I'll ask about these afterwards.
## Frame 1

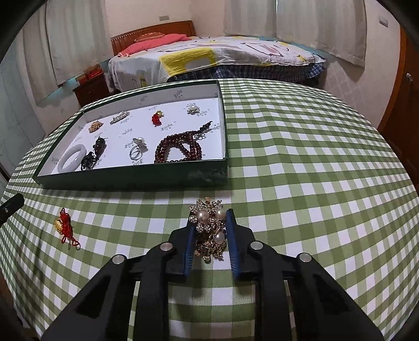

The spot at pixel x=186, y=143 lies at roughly 19 cm from the camera.
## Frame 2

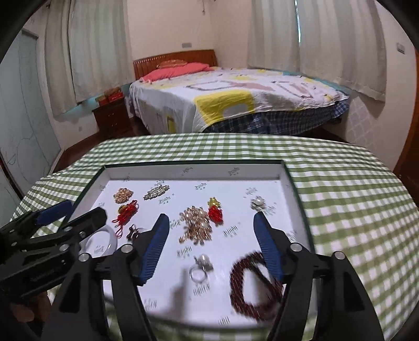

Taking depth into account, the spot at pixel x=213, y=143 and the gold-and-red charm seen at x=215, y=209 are 22 cm apart.
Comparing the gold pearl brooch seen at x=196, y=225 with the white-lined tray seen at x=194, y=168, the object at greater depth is the white-lined tray.
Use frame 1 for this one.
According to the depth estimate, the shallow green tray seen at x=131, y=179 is 14 cm from the camera.
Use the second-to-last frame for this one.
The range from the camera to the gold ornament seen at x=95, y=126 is 26 cm.
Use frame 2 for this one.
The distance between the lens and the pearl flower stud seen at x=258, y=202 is 21 cm.
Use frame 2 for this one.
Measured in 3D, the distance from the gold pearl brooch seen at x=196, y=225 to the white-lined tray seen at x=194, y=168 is 9 cm.
